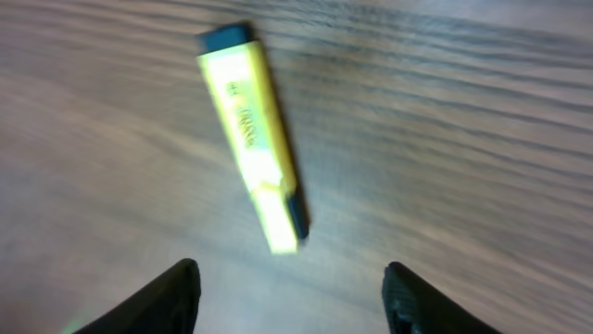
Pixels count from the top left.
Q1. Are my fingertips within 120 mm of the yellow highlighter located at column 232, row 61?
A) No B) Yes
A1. B)

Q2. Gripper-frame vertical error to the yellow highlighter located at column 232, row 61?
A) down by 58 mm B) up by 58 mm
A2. B)

